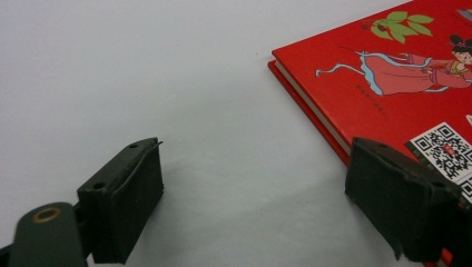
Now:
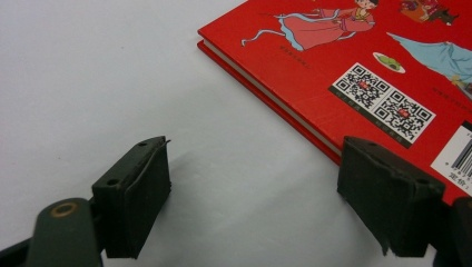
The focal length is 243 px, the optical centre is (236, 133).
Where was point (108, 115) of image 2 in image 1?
[248, 119]
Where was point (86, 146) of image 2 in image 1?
[228, 146]
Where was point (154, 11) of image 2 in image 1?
[284, 23]
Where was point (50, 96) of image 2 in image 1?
[191, 91]
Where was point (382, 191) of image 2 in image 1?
on the gripper
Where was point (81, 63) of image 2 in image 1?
[218, 64]
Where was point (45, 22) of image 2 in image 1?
[181, 20]
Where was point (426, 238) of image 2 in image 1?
on the gripper
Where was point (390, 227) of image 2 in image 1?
on the gripper
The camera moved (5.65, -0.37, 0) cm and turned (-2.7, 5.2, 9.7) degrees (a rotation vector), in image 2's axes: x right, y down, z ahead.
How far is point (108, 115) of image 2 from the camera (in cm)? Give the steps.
In image 1: (248, 119)
Lens distortion: small
With the camera's turn undone = (248, 119) rotated by (2.7, -5.2, -9.7) degrees = (223, 108)
Disparity in x = 223 - 108 = 115 px
Pixels from centre = 223 - 236 = -13 px
Depth = (focal length * move right - pixels from centre * move ahead) / disparity = (243 * 5.65 - (-13) * 0) / 115 = (1372.95 - 0) / 115 = 1372.95 / 115 = 11.9 cm
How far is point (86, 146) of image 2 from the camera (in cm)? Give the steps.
In image 1: (228, 146)
Lens distortion: small
With the camera's turn undone = (228, 146) rotated by (2.7, -5.2, -9.7) degrees = (207, 138)
Disparity in x = 207 - 86 = 121 px
Pixels from centre = 207 - 236 = -29 px
Depth = (focal length * move right - pixels from centre * move ahead) / disparity = (243 * 5.65 - (-29) * 0) / 121 = (1372.95 - 0) / 121 = 1372.95 / 121 = 11.3 cm
